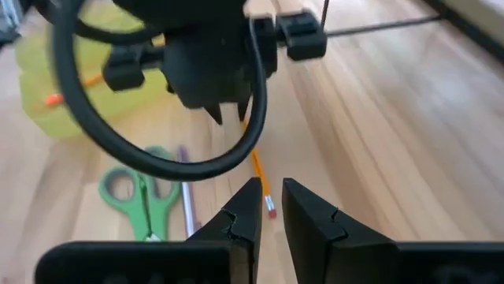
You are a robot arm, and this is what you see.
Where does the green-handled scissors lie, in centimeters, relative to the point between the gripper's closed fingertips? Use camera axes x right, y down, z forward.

(-10.6, 4.1, 12.6)

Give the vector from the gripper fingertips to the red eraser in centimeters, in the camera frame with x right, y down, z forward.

(0.9, 4.3, 11.6)

